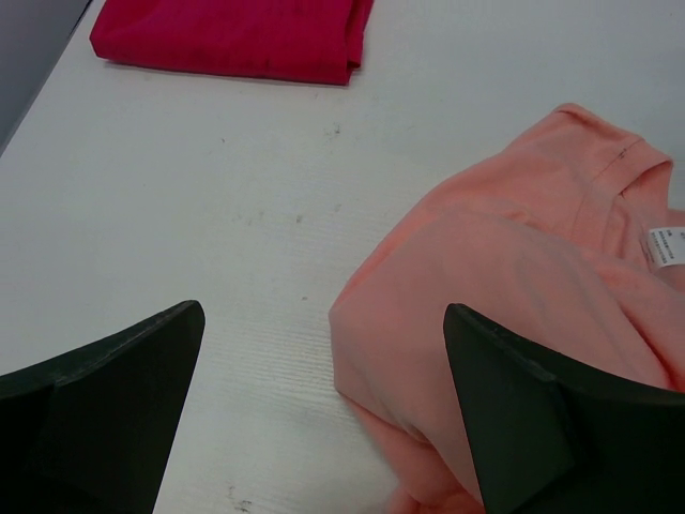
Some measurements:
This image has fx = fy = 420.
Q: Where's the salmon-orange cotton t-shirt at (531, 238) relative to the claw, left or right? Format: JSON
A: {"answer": "right"}
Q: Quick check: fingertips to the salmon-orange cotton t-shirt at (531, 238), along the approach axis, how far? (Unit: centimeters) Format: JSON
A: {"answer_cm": 5.0}
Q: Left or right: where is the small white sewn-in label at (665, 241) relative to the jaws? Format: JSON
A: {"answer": "right"}
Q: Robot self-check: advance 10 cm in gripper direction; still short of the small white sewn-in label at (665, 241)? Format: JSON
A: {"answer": false}
